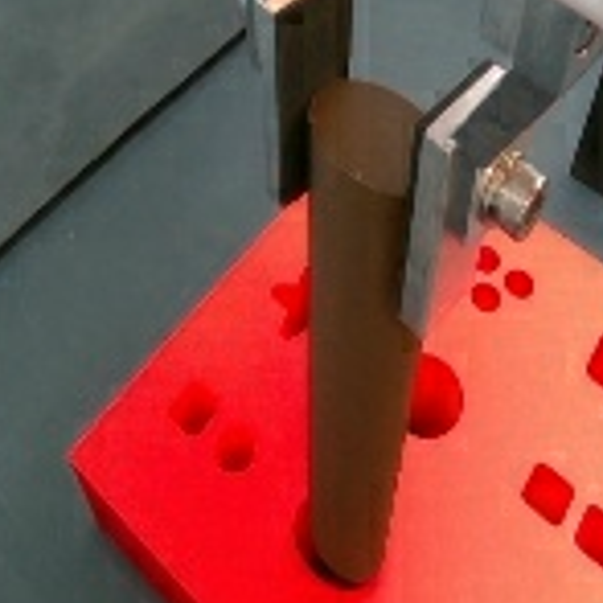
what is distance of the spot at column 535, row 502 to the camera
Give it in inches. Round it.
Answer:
11 inches
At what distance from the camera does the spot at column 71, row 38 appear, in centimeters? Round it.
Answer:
42 centimeters
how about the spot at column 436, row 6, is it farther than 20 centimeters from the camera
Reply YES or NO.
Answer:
YES
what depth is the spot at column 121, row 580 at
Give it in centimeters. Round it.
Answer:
30 centimeters
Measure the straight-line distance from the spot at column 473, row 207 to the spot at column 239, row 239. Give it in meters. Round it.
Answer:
0.30 meters
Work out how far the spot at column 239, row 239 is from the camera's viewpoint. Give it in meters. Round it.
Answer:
0.40 meters
